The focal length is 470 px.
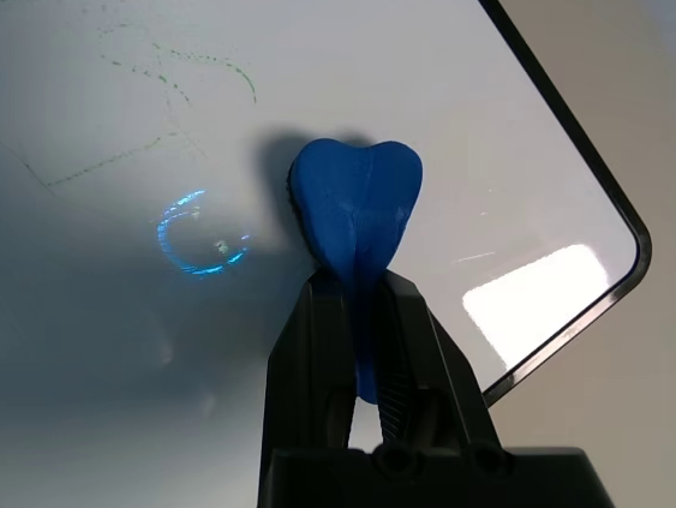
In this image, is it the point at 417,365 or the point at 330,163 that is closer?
the point at 417,365

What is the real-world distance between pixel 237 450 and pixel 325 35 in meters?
0.148

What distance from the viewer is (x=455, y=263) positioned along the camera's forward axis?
180 mm

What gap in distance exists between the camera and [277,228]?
6.43 inches

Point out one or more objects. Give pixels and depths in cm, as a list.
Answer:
- eraser (356, 207): 13.1 cm

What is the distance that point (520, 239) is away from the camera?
18.6 centimetres

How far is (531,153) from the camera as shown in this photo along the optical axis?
185 millimetres

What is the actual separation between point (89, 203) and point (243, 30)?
0.074m

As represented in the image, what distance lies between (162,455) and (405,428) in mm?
108

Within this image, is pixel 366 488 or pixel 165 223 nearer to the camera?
pixel 366 488

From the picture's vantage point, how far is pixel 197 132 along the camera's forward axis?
6.06 inches

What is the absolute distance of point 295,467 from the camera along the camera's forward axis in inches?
2.52

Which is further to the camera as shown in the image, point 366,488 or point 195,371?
point 195,371

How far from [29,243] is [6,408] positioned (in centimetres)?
5.4

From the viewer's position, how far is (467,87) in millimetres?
175

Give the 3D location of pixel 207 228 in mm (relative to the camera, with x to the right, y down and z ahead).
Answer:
(-43, -8, 158)

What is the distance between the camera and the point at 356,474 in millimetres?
64

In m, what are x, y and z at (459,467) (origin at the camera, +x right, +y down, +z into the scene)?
(0.017, 0.030, 0.067)
